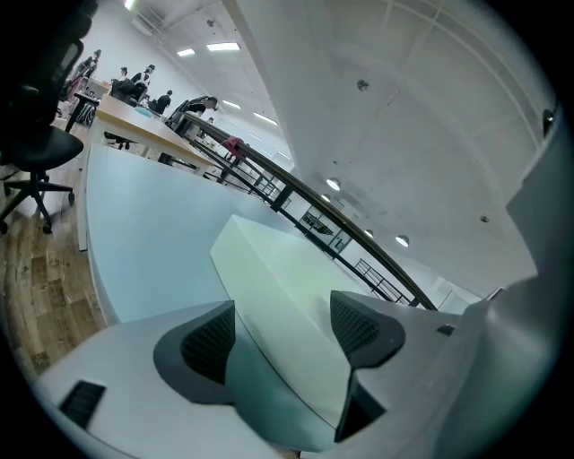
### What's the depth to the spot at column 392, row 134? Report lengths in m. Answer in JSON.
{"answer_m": 2.221}

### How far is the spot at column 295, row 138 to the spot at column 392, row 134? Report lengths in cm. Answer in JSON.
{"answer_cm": 251.9}

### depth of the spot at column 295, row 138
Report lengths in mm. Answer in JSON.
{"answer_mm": 3481}

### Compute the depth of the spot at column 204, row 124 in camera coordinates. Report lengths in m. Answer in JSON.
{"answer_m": 1.047}

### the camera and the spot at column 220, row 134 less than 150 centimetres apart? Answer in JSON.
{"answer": true}

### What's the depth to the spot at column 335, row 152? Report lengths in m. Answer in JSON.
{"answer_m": 4.070}

